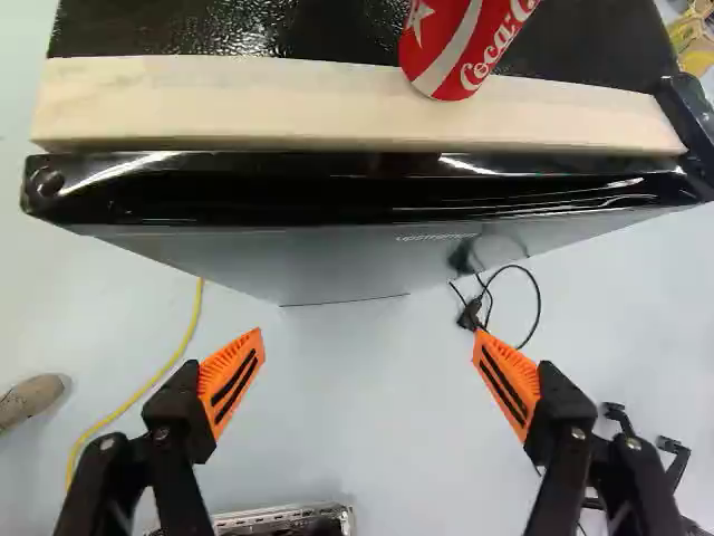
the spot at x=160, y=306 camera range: 79 cm
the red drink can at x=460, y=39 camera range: 13 cm
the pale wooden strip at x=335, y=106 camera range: 16 cm
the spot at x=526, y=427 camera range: 12 cm
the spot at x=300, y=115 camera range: 16 cm
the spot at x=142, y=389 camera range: 75 cm
